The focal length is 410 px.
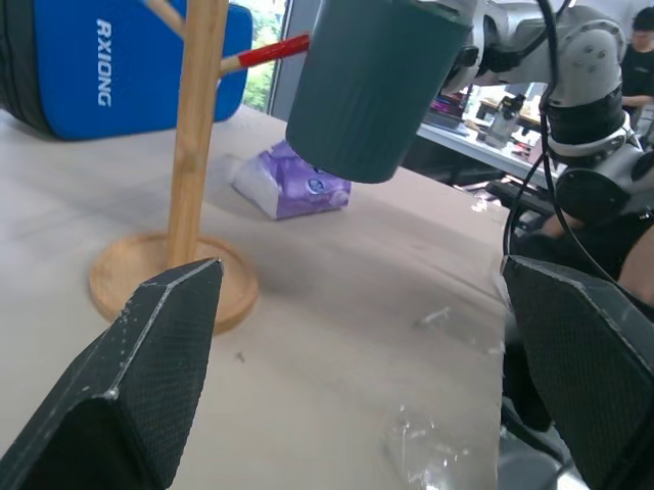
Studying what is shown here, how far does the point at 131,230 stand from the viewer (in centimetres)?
34.4

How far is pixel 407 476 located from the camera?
0.717 feet

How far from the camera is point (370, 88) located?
240 mm

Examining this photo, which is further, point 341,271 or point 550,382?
point 341,271

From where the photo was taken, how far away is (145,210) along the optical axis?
1.235 feet

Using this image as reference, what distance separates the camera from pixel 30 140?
0.428m

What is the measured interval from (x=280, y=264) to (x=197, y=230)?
0.327 ft

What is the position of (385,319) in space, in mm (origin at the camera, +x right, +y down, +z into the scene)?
(49, 61, 337)

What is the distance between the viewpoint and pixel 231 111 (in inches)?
26.64

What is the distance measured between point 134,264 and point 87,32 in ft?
0.885

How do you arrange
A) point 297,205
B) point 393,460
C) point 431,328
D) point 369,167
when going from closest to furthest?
point 393,460
point 369,167
point 431,328
point 297,205

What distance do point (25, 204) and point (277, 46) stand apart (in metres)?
0.252

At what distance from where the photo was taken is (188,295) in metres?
0.079

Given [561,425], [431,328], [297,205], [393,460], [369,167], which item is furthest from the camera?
[297,205]

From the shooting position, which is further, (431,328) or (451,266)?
(451,266)

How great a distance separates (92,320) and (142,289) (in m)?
0.211

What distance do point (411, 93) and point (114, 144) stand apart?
383 mm

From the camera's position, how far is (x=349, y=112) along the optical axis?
9.81 inches

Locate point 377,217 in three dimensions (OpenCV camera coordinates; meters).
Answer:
(0.063, -0.035, 0.509)

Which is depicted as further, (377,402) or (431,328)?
(431,328)

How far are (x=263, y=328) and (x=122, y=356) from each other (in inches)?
9.16

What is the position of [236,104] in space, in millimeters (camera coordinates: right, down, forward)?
(-152, -239, 677)

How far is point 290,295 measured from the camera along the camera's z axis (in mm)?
330
